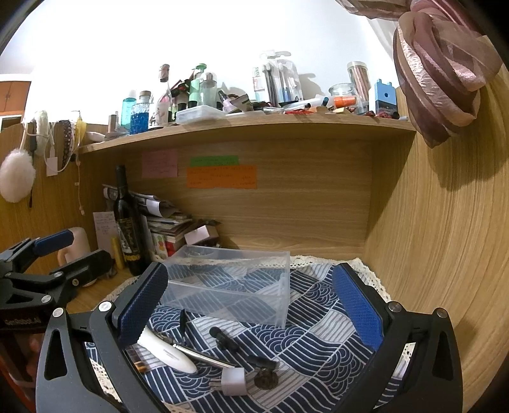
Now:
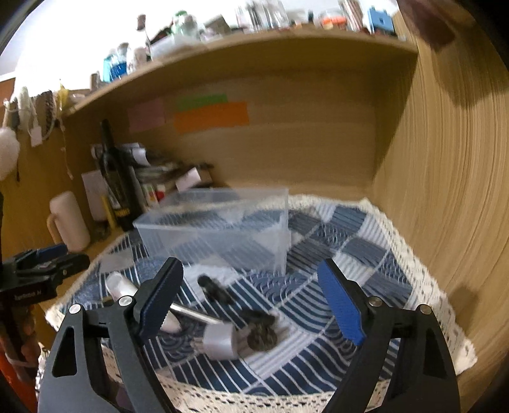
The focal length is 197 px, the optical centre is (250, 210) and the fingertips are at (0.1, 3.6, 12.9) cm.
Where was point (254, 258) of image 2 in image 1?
[257, 313]
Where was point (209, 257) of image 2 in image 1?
[217, 310]
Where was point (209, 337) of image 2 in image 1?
[226, 378]
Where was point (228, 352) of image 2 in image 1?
[241, 389]
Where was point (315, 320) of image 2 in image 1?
[310, 365]
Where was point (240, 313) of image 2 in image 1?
[247, 359]
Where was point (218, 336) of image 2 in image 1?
[231, 376]
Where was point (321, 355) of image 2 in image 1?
[314, 391]
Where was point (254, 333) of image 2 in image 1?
[261, 375]
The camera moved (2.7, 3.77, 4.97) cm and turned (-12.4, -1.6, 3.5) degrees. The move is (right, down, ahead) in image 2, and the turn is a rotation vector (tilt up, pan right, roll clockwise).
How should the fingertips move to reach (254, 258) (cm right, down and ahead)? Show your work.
Same point in image 1: (257, 313)
Lens distortion: too large to triangulate
Depth ≈ 27.7 cm
Right of the camera = (x − centre x) × depth / focal length = (254 − 250) × 27.7 / 197 = 0.6 cm
Down from the camera = (y − centre y) × depth / focal length = (258 − 210) × 27.7 / 197 = 6.7 cm
Offset = (right, down, depth) − fingertips = (0.6, 6.7, 27.7) − (0.1, 3.6, 12.9) = (0.5, 3.1, 14.8) cm
Would closing now pinch that exact spot? no
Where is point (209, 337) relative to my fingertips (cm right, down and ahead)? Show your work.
Same point in image 1: (226, 378)
Lens distortion: too large to triangulate
Depth ≈ 16.0 cm
Right of the camera ≈ -3.9 cm
Down from the camera ≈ 12.4 cm
Offset = (right, down, depth) − fingertips = (-3.9, 12.4, 16.0) − (0.1, 3.6, 12.9) = (-4.0, 8.8, 3.1) cm
Would closing now pinch that exact spot? no
